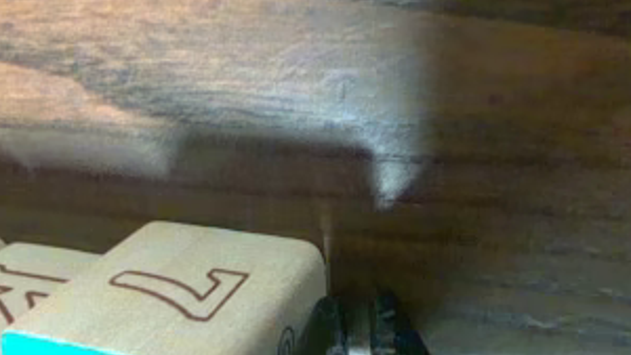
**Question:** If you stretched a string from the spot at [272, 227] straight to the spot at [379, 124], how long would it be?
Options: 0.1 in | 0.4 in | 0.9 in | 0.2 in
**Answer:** 0.9 in

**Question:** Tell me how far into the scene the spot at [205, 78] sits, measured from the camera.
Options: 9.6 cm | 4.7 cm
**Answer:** 9.6 cm

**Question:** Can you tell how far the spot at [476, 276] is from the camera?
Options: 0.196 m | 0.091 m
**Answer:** 0.091 m

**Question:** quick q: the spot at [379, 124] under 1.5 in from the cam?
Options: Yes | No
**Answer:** No

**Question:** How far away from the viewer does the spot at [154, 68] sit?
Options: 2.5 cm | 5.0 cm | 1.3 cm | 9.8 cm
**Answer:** 9.8 cm

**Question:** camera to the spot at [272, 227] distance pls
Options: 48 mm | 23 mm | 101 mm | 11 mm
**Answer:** 101 mm

